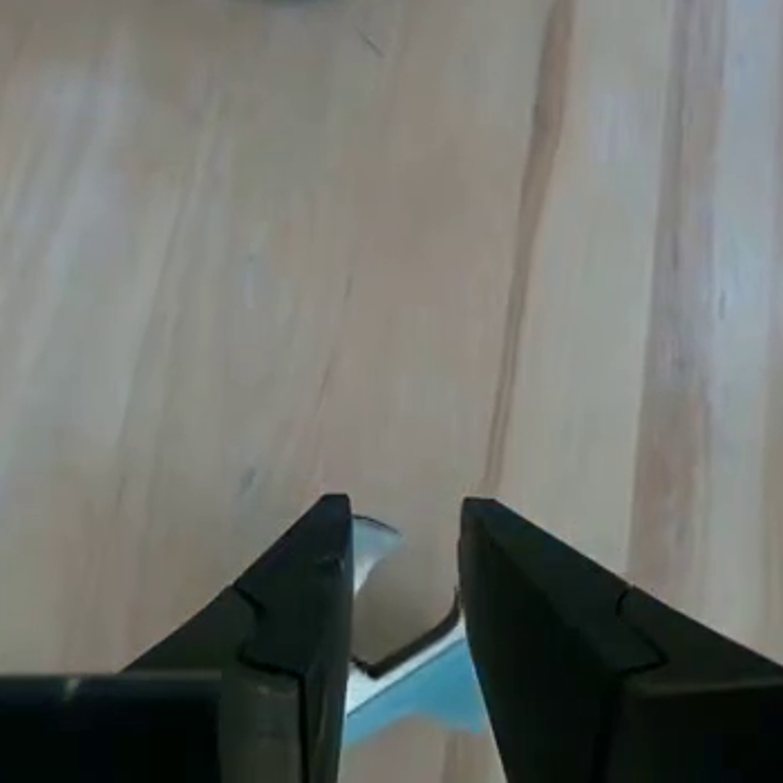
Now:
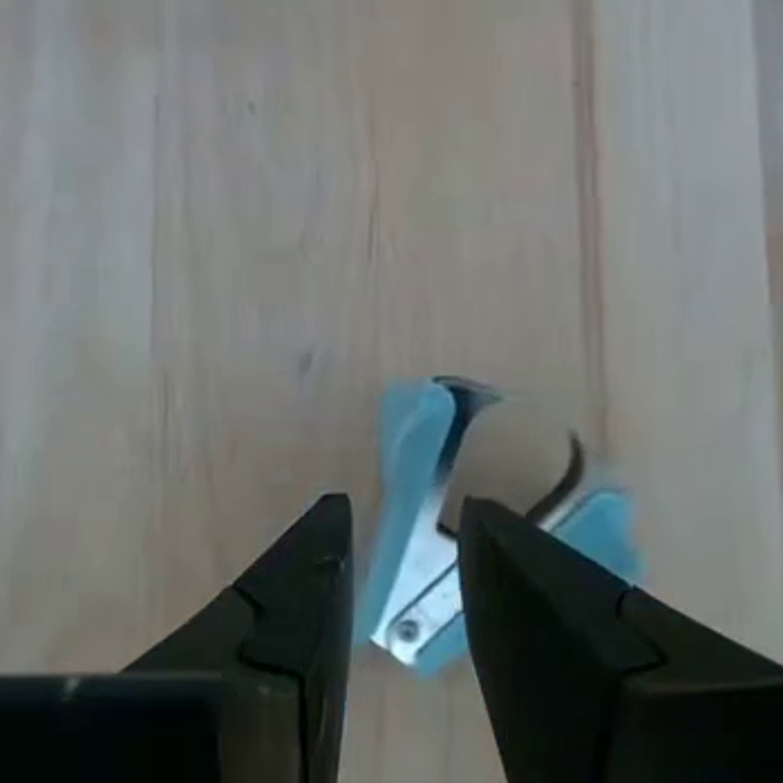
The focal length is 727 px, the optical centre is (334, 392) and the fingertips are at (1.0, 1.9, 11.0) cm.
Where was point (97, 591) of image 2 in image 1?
[18, 652]
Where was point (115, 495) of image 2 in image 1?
[55, 567]
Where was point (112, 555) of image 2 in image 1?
[40, 622]
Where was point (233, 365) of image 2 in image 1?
[186, 469]
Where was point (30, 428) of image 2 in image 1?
out of view
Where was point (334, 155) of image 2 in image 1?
[308, 311]
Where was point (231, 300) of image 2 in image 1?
[197, 413]
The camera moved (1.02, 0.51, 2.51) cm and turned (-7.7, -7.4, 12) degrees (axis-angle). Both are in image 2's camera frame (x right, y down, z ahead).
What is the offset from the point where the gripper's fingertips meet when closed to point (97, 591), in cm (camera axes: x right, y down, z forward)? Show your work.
Match in image 1: (18, 652)
Lens distortion: small
Corrected for the turn = (18, 652) rotated by (7.7, 7.4, -12) degrees = (179, 584)
Shift in x = 179 - 97 = 82 px
Pixels from centre = 179 - 334 = -155 px
Depth = (focal length * move right - pixels from centre * move ahead) / shift = (727 * 1.02 - (-155) * 2.51) / 82 = (741.54 - (-389.05)) / 82 = 1130.59 / 82 = 13.8 cm
Right of the camera = (x - centre x) * depth / focal length = (97 - 334) * 13.8 / 727 = -4.5 cm
Down from the camera = (y - centre y) * depth / focal length = (591 - 392) * 13.8 / 727 = 3.8 cm
From the fingertips = (right, down, depth) - fingertips = (-4.5, 3.8, 13.8) - (1.0, 1.9, 11.0) = (-5.5, 1.9, 2.8) cm
Between the fingers? no
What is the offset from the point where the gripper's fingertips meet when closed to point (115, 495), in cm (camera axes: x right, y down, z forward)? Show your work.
Match in image 1: (55, 567)
Lens distortion: small
Corrected for the turn = (55, 567) rotated by (7.7, 7.4, -12) degrees = (193, 503)
Shift in x = 193 - 115 = 78 px
Pixels from centre = 193 - 334 = -141 px
Depth = (focal length * move right - pixels from centre * move ahead) / shift = (727 * 1.02 - (-141) * 2.51) / 78 = (741.54 - (-353.91)) / 78 = 1095.45 / 78 = 14.0 cm
Right of the camera = (x - centre x) * depth / focal length = (115 - 334) * 14.0 / 727 = -4.2 cm
Down from the camera = (y - centre y) * depth / focal length = (495 - 392) * 14.0 / 727 = 2.0 cm
From the fingertips = (right, down, depth) - fingertips = (-4.2, 2.0, 14.0) - (1.0, 1.9, 11.0) = (-5.2, 0.1, 3.0) cm
Between the fingers? no
